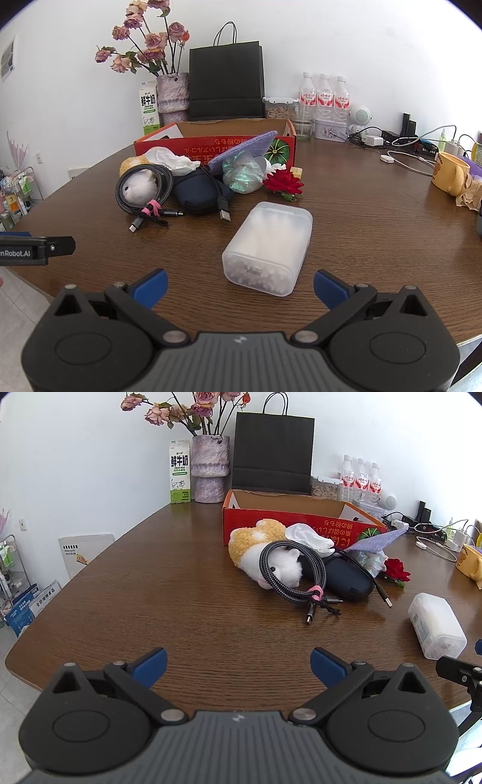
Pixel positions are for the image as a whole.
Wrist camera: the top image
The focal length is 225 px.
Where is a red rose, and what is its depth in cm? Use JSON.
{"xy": [285, 183], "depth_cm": 31.7}
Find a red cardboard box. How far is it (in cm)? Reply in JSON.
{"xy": [193, 146], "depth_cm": 40.6}
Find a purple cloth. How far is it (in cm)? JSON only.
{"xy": [240, 147], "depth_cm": 27.9}
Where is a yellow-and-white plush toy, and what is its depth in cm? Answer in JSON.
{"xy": [139, 185], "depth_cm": 30.6}
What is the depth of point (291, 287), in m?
0.17
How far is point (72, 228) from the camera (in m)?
0.28
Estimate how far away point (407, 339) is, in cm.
4.4
